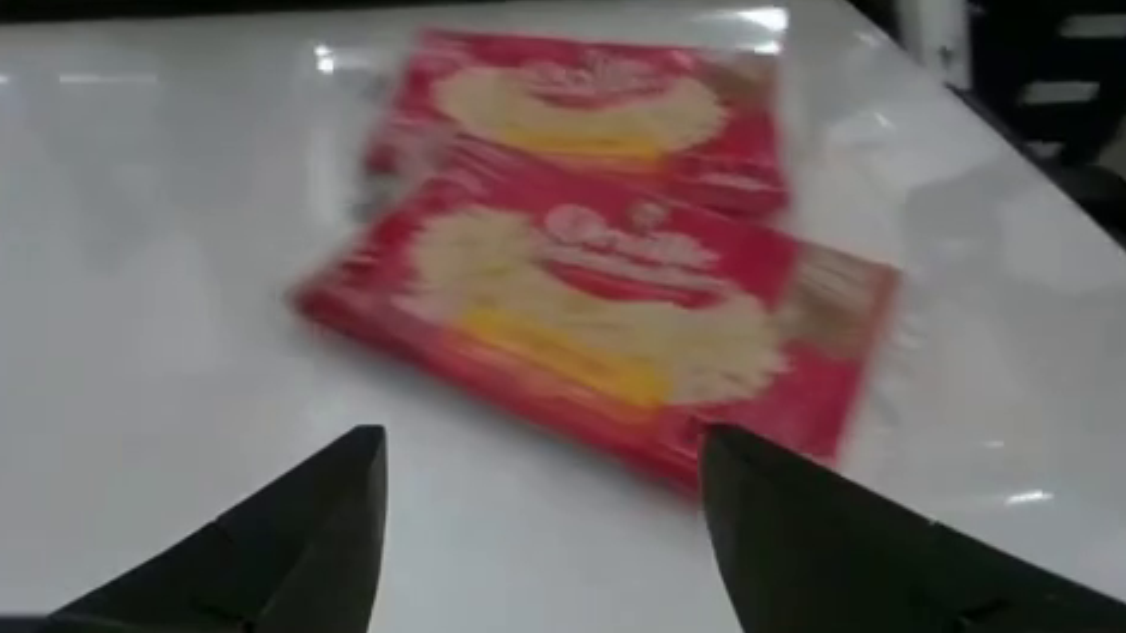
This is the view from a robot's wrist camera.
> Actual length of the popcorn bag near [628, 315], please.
0.153 meters.
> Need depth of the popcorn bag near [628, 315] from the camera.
0.229 meters.
